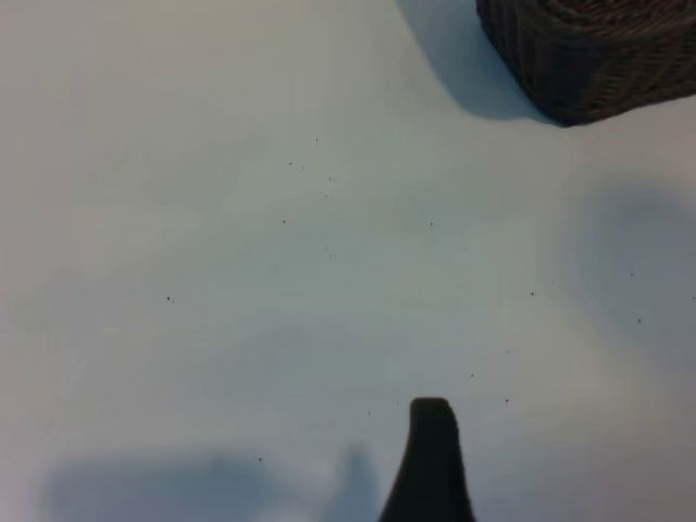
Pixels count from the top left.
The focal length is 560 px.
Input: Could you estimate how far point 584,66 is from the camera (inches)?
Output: 13.4 inches
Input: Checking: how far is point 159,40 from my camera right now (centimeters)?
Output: 46.3 centimeters
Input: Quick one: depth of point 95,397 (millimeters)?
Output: 316 millimeters
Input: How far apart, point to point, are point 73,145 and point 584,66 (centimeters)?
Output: 35.1 centimeters
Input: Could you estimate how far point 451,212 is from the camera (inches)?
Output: 14.4 inches
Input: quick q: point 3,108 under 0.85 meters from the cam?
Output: yes
